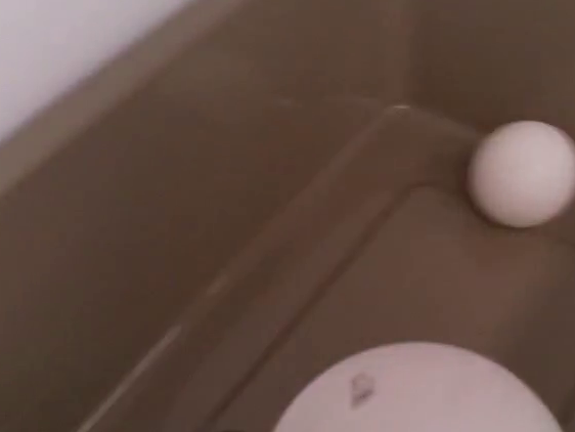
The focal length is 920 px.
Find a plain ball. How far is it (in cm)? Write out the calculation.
Location: (523, 175)
Endpoints: (524, 121), (524, 226)
Size in the image = 226 - 121 = 105 px
Real size ≈ 3.9 cm
Depth = focal length · real size / size in the image = 920 · 3.9 / 105 = 34.2 cm
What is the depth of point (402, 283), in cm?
34.2
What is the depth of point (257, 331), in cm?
32.7
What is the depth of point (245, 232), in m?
0.34
